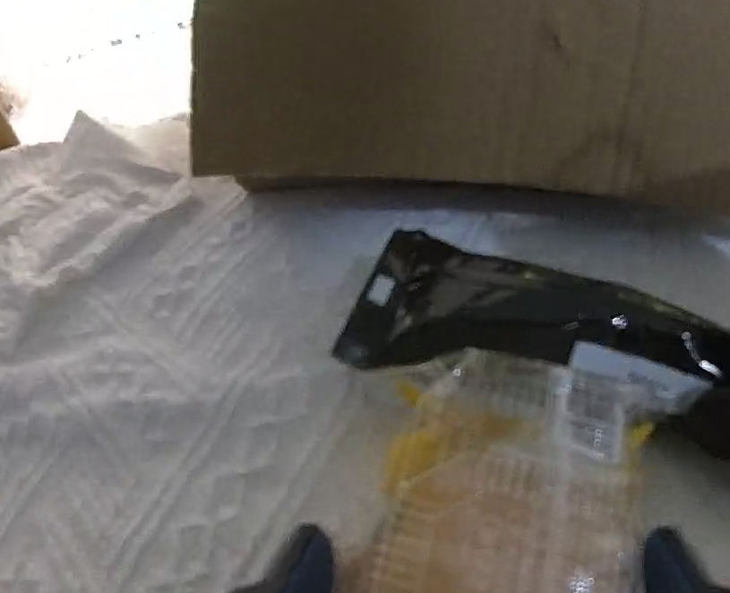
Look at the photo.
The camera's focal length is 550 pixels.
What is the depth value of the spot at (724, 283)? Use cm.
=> 18.9 cm
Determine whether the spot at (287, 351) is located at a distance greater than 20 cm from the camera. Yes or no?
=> no
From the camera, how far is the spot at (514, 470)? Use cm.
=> 9.5 cm
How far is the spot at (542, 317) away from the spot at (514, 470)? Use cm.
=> 4.6 cm
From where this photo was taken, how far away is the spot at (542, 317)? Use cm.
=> 12.9 cm
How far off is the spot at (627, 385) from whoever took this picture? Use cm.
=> 12.0 cm
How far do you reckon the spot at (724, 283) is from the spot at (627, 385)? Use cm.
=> 11.0 cm
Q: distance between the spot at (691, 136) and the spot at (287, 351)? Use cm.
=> 16.7 cm
